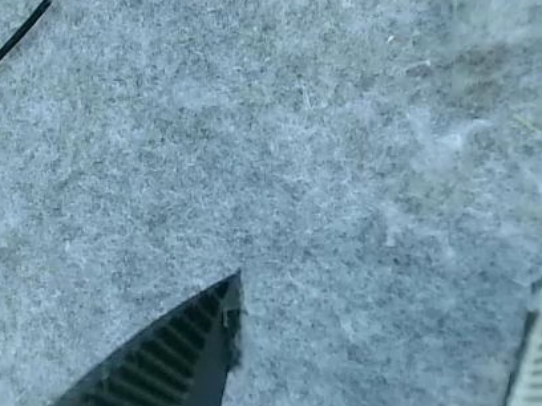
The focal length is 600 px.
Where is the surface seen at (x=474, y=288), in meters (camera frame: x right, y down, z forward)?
(0.044, 0.018, 0.130)

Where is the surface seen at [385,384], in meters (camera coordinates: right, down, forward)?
(0.025, 0.040, 0.134)

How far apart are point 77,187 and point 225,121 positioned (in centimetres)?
4.9

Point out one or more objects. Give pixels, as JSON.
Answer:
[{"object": "black cable tie", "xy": [12, 40]}]

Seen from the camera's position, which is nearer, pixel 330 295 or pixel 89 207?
pixel 330 295

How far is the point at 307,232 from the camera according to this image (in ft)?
0.47

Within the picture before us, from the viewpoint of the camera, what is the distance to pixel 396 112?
140mm

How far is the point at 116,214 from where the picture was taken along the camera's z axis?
0.542ft

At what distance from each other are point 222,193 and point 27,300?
0.221 feet

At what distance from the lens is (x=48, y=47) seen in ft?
0.59

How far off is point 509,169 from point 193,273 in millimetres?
80

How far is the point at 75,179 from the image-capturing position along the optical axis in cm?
17.2

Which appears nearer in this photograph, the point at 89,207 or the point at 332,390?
the point at 332,390

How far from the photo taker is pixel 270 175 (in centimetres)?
15.0

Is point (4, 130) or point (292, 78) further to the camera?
point (4, 130)

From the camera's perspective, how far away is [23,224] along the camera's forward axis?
176 millimetres

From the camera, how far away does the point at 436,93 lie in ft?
0.45
